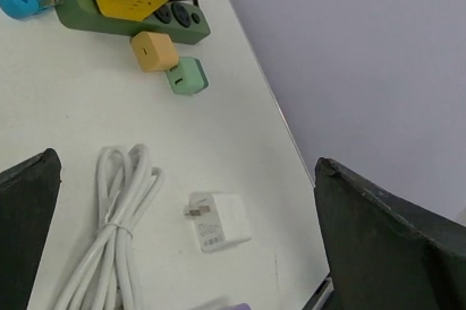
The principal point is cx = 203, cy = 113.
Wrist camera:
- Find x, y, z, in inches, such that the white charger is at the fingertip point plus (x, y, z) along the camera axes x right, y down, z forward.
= (0.8, 3.4, 11.4)
